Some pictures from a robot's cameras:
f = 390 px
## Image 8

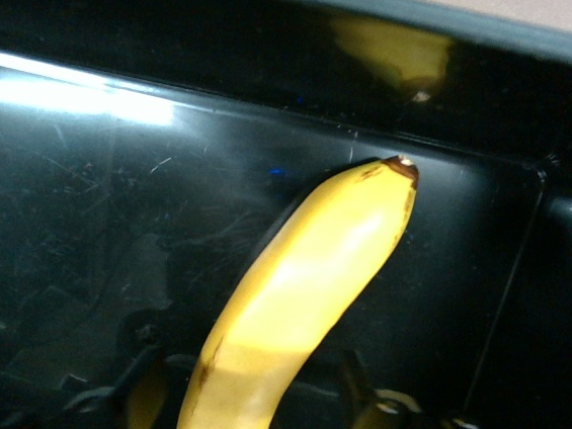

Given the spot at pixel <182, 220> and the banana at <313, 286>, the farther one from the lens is the spot at pixel <182, 220>.
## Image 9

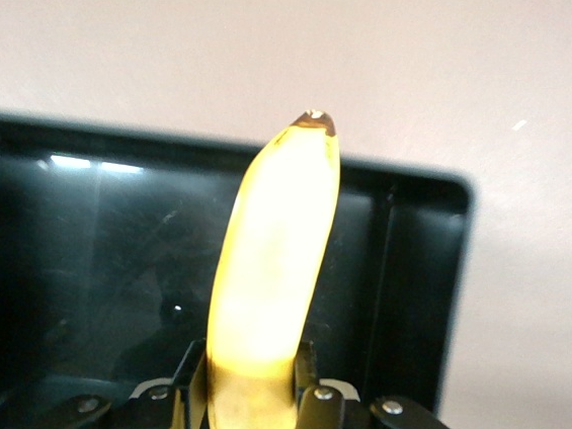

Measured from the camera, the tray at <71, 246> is 28.6 cm away.
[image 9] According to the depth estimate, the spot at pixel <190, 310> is 29.3 cm from the camera.
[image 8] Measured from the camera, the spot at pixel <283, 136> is 16.0 cm away.
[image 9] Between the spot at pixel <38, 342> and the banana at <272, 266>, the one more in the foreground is the banana at <272, 266>.
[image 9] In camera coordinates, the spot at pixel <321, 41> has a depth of 28.7 cm.
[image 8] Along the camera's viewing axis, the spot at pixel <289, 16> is 7.4 cm out.
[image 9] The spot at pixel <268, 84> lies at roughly 28.6 cm from the camera.
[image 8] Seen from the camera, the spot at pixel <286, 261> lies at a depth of 13.2 cm.
